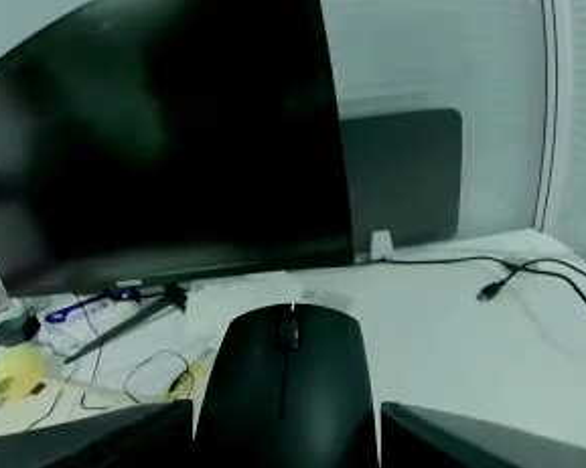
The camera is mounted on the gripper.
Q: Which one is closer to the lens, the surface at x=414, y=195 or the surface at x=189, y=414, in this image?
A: the surface at x=189, y=414
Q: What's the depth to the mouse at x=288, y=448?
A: 83mm
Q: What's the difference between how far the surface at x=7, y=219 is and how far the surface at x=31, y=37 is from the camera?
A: 100mm
